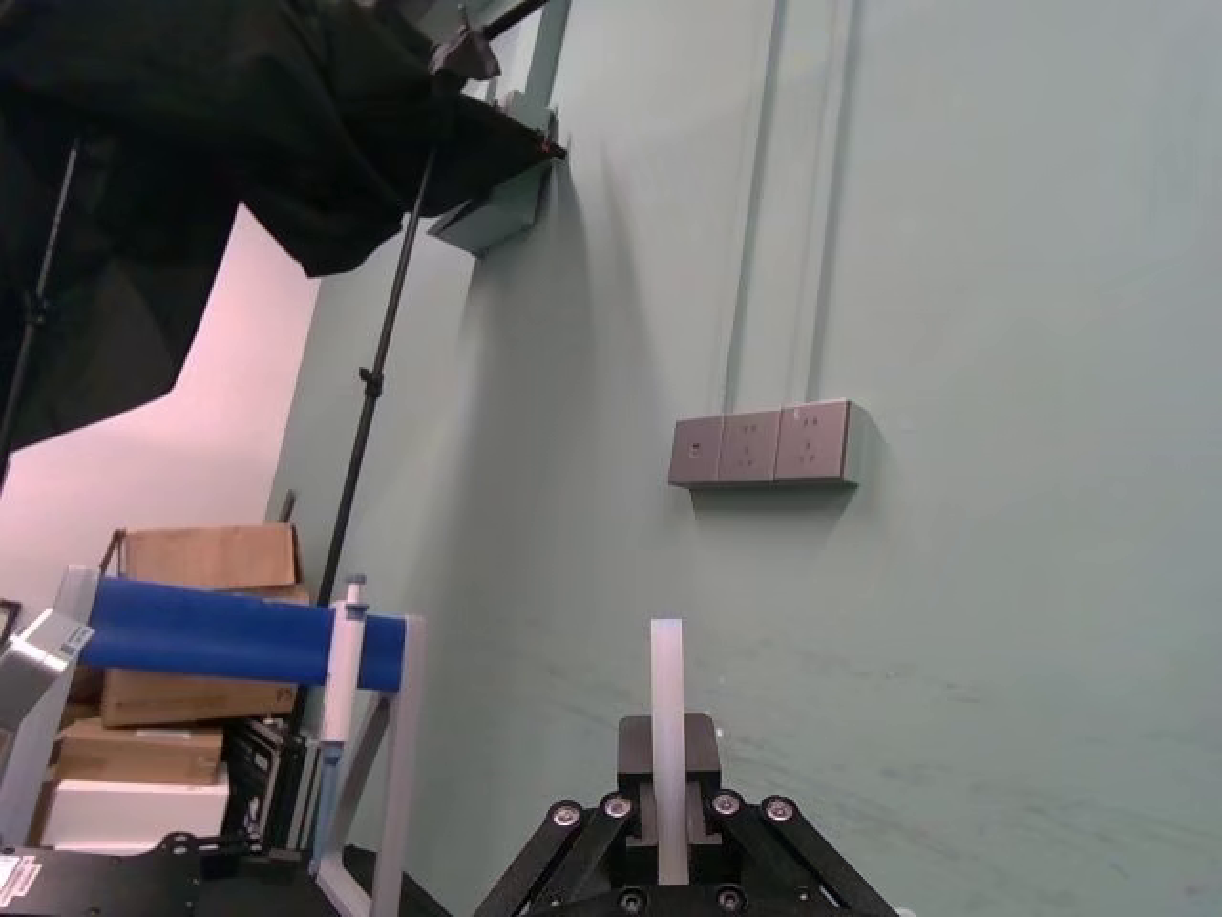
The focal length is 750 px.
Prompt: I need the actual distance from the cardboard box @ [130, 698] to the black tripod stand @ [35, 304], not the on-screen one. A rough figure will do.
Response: about 95 centimeters

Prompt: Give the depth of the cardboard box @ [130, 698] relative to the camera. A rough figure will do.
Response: about 162 centimeters

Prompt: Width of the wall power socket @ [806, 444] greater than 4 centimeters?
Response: yes

